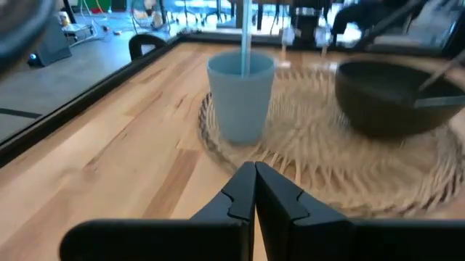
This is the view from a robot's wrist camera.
which nearer the person seated at pixel (365, 13) vs the straw at pixel (244, 46) - The straw.
the light-blue cup at pixel (241, 93)_width - 7 cm.
the light-blue cup at pixel (241, 93) z distance from camera - 25 cm.
the light-blue cup at pixel (241, 93) measured length - 12 cm.
